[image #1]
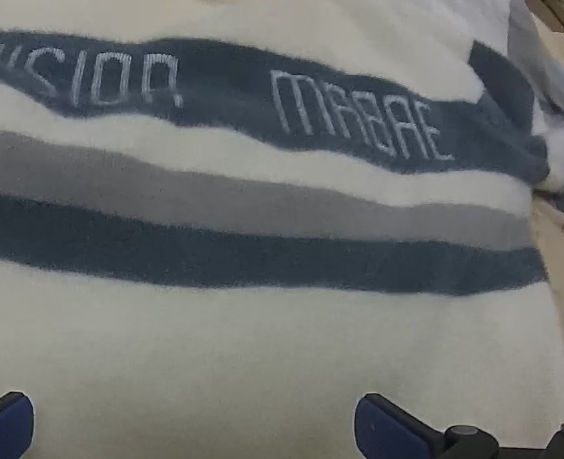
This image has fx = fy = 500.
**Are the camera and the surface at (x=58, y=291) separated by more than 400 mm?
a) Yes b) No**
b

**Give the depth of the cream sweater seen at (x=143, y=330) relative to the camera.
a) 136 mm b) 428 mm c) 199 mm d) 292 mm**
c

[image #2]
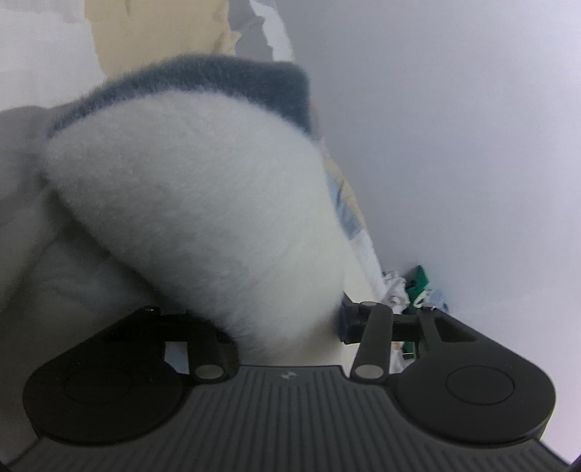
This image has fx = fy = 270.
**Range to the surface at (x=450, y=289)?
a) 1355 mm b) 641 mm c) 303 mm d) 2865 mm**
a

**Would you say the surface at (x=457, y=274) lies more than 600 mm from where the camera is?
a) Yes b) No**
a

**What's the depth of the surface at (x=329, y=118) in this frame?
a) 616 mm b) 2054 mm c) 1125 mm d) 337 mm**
c

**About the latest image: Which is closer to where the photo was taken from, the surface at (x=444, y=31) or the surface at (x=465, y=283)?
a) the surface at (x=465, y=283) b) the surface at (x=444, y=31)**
b

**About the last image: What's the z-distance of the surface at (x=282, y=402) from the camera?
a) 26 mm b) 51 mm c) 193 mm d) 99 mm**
b

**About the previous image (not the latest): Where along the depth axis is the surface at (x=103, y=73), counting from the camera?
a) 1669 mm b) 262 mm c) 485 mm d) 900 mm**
b

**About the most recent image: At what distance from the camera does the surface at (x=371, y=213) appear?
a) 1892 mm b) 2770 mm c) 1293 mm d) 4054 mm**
c

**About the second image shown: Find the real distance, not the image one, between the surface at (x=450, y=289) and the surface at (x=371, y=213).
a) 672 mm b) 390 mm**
a

